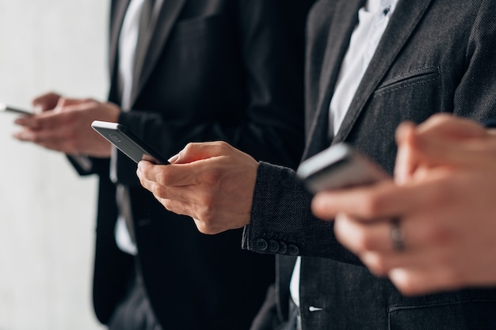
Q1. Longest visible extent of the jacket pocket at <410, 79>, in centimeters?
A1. 11.4 cm.

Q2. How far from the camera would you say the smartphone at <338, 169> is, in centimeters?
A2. 104.1 cm.

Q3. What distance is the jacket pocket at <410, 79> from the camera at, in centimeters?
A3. 155.0 cm.

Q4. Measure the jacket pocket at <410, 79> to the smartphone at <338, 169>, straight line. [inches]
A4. 22.0 in.

